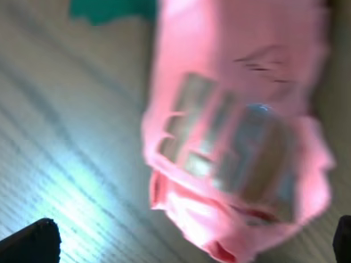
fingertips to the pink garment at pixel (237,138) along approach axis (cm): 10.0
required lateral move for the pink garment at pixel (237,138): right
